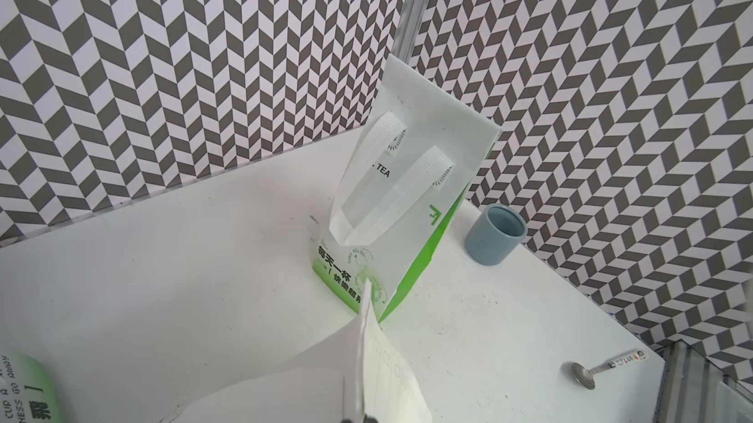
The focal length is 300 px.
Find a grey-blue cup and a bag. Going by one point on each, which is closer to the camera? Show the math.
Grey-blue cup: pixel (496, 233), depth ≈ 47.3 cm
Bag: pixel (427, 140), depth ≈ 27.0 cm
Comparison: 27.0 < 47.3
Answer: bag
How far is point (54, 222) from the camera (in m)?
0.405
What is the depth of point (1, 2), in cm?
26.8
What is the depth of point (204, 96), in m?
0.437
